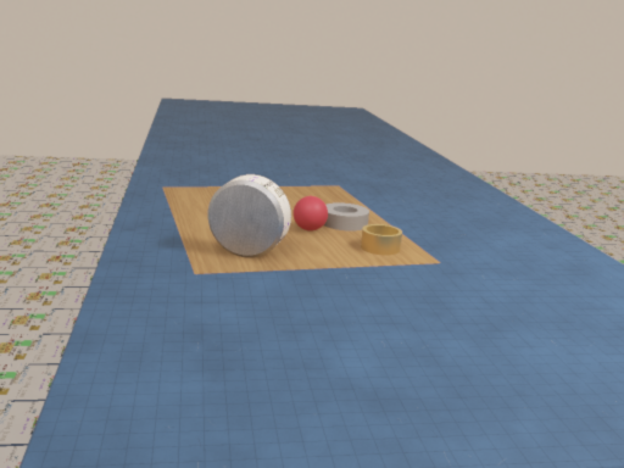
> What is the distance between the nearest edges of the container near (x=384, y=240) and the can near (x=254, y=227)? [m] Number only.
0.093
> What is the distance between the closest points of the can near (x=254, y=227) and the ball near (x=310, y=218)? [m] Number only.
0.075
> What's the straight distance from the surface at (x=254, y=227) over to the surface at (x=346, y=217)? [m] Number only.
0.166
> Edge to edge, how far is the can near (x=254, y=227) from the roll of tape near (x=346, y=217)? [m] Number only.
0.119
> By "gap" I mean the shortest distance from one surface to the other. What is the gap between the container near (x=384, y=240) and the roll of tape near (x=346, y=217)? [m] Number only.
0.045
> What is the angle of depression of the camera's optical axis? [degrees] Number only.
18
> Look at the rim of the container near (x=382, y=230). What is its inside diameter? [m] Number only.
0.038
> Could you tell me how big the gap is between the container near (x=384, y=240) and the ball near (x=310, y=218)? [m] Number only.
0.054
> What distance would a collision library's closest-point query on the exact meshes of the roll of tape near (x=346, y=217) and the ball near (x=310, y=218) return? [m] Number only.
0.007
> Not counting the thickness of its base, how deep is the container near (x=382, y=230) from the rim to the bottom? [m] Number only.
0.019
